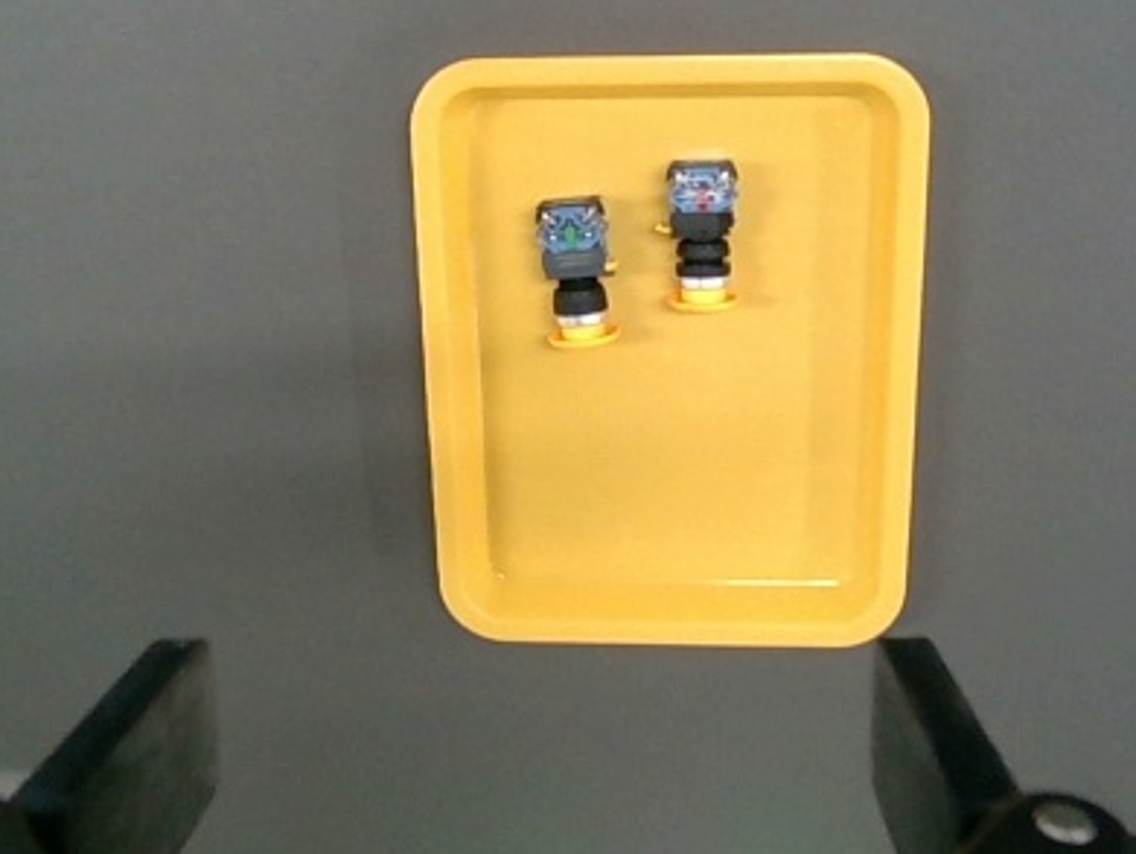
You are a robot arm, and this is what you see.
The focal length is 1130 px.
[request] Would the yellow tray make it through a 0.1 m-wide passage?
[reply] no
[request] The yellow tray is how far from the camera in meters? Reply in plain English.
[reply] It's 0.65 m away.
